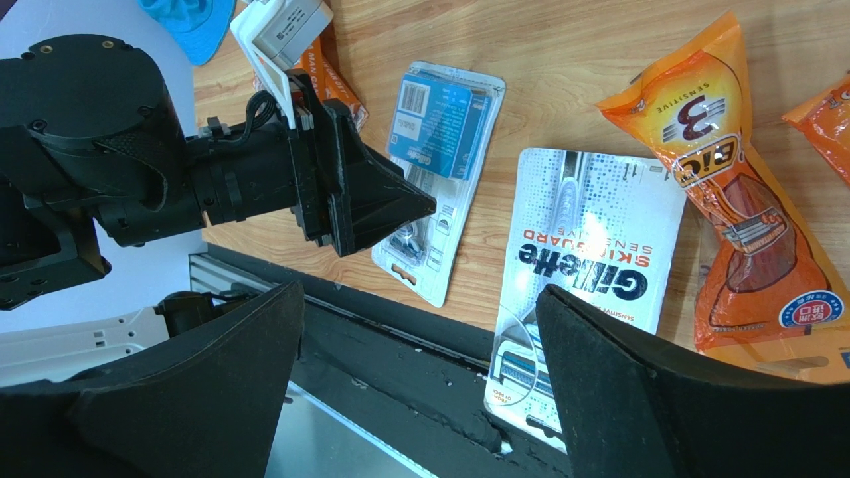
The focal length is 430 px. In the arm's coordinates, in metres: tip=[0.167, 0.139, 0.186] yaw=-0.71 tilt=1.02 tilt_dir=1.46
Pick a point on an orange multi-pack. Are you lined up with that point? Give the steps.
Orange multi-pack: pixel (771, 322)
Spot straight below the gripper: (593, 244)
Gap right in the image ≈ 0.089 m
Gap up in the image ≈ -0.029 m
Image right, in the arm's axes = (cos(yaw), sin(yaw)) = (cos(-0.71), sin(-0.71)) = (0.758, -0.652)
Image up, in the arm's axes = (-sin(yaw), cos(yaw)) = (0.652, 0.758)
Move = gap right * image right + gap up * image up = 0.089 * (0.758, -0.652) + (-0.029) * (0.652, 0.758) = (0.049, -0.080) m
Target = tip + move = (0.167, 0.139) + (0.049, -0.080) = (0.216, 0.059) m
Length of the move = sqrt(0.049^2 + (-0.080)^2) = 0.094 m
Lined up (within 0.02 m)? 0.094 >= 0.02, so no
